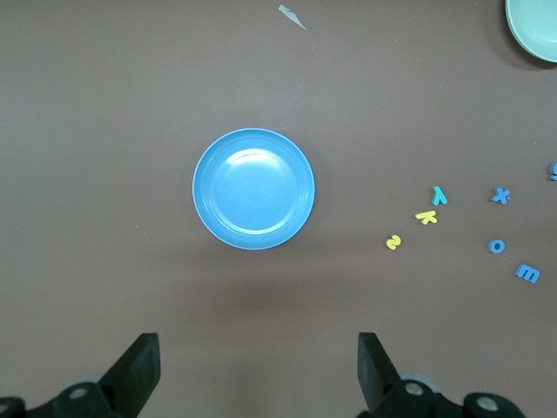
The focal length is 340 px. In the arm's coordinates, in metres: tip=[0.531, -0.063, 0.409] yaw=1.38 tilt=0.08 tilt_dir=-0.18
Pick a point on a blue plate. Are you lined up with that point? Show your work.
Blue plate: at (254, 189)
Spot straight below the gripper: (274, 209)
Offset right in the picture: about -0.033 m
Offset up in the picture: about 0.034 m
Picture right, in the arm's axes = (cos(yaw), sin(yaw)) = (cos(1.38), sin(1.38)) = (0.190, 0.982)
Picture up, in the arm's axes = (-sin(yaw), cos(yaw)) = (-0.982, 0.190)
Move = offset right * picture right + offset up * picture up = -0.033 * (0.190, 0.982) + 0.034 * (-0.982, 0.190) = (-0.040, -0.026) m
New position = tip + move = (0.531, -0.063) + (-0.040, -0.026) = (0.491, -0.089) m
Length of the move = sqrt((-0.040)^2 + (-0.026)^2) = 0.048 m
Lined up (within 0.02 m)? 0.048 >= 0.02, so no
